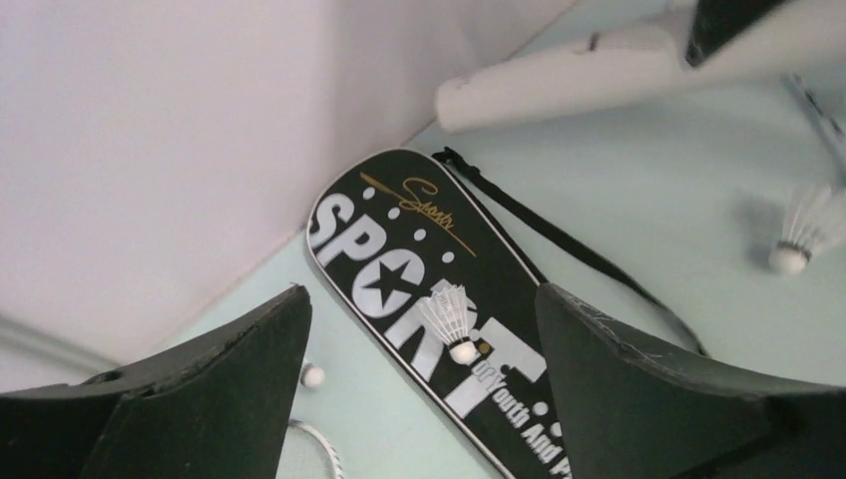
Scanning sideways across the image, starting from which edge, right or left, would the long white tube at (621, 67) turn up sooner?

Right.

Which is nearer the left edge of the frame, the long white tube or the white shuttlecock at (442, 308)?

The white shuttlecock.

